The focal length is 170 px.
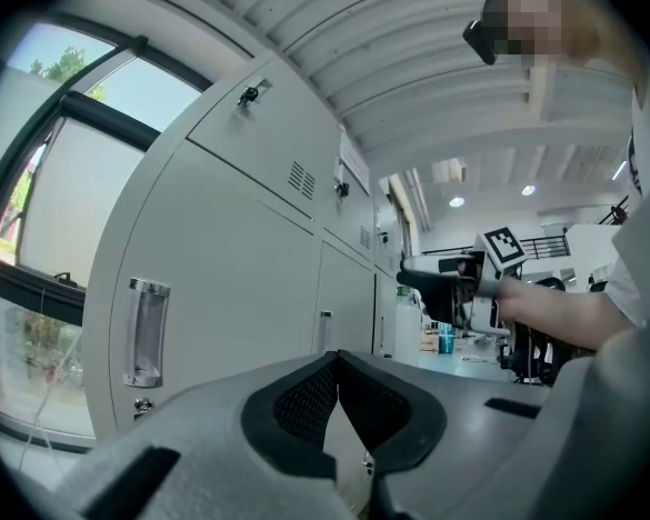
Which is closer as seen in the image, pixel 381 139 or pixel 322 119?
pixel 322 119

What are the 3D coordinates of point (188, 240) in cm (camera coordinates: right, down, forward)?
(-15.3, -2.3, 16.0)

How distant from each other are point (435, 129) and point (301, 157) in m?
1.712

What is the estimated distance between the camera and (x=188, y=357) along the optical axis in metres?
0.138

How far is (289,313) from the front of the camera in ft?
0.862

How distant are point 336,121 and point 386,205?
474 millimetres

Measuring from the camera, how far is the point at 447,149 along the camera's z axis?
3.867ft

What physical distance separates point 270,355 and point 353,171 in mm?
577

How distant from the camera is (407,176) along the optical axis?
14.148 feet

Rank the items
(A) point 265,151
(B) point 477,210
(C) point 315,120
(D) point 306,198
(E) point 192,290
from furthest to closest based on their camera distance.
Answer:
(B) point 477,210, (C) point 315,120, (D) point 306,198, (A) point 265,151, (E) point 192,290

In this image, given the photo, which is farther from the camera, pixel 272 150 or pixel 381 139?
pixel 381 139

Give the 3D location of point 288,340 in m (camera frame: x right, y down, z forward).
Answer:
(-0.060, 0.130, 0.252)

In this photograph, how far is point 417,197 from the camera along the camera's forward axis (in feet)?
16.166

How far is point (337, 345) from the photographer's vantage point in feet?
1.164

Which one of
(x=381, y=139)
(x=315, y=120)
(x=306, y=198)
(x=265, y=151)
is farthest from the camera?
(x=381, y=139)

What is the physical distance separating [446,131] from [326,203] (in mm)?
1680

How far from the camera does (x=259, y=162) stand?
0.812ft

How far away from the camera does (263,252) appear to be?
0.241 meters

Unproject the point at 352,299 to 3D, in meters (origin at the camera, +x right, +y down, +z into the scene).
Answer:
(0.073, 0.104, 0.430)

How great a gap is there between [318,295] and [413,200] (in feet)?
19.579

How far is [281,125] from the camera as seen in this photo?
293 millimetres

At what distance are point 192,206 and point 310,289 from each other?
0.748 feet

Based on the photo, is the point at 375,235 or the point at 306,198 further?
the point at 375,235
